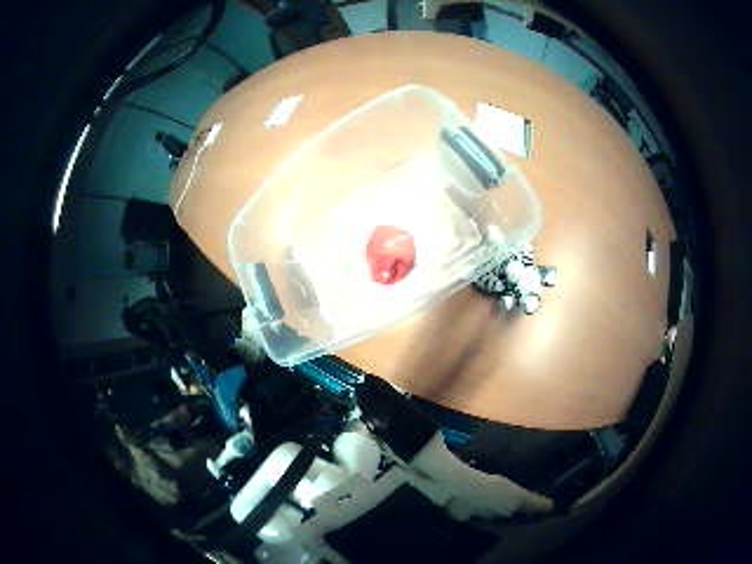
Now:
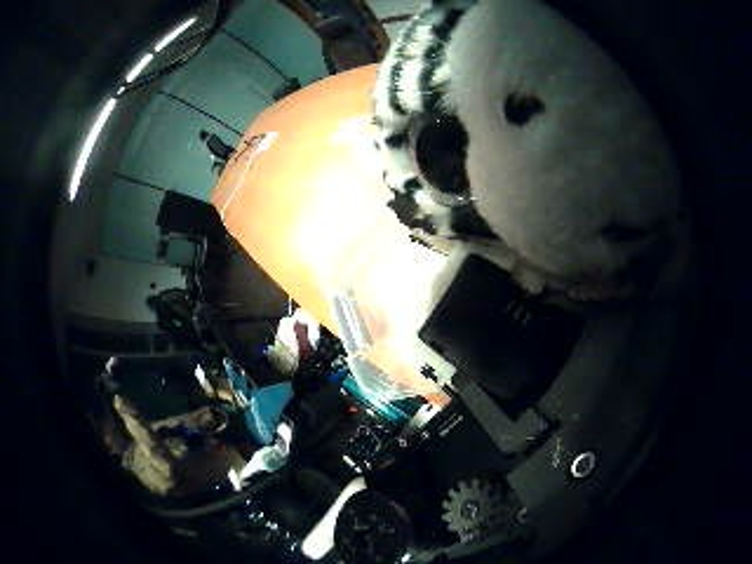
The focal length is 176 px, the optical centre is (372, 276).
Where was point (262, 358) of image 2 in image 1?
[229, 351]
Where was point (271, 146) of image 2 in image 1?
[216, 140]
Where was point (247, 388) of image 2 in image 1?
[210, 378]
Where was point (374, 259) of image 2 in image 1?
[294, 234]
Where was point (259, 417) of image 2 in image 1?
[222, 403]
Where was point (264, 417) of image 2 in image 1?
[225, 401]
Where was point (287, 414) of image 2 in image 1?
[245, 397]
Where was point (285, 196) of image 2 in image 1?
[226, 186]
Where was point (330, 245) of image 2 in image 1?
[238, 224]
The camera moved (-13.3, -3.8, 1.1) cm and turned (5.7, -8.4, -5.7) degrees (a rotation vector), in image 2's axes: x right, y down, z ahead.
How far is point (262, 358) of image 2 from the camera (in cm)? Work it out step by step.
Same point in image 1: (229, 351)
Lens distortion: too large to triangulate
Estimated depth ≈ 118.5 cm
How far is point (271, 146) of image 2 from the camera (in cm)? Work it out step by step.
Same point in image 1: (216, 140)
Lens distortion: too large to triangulate
Estimated depth ≈ 91.2 cm
